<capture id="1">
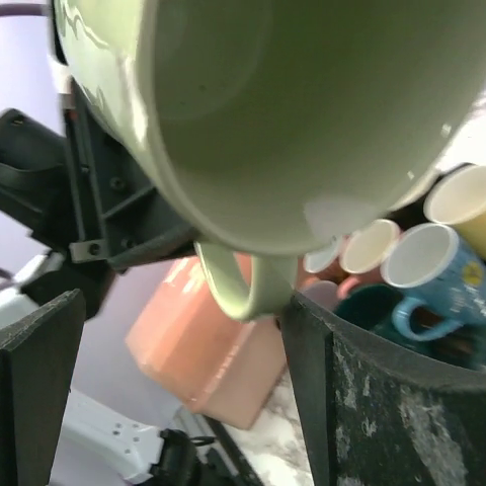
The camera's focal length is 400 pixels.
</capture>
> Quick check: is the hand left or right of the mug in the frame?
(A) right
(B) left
B
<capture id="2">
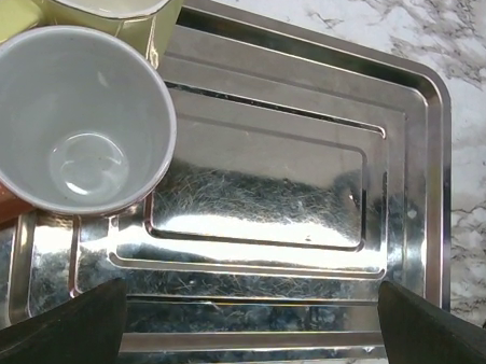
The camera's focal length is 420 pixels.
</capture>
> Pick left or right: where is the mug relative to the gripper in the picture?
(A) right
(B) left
B
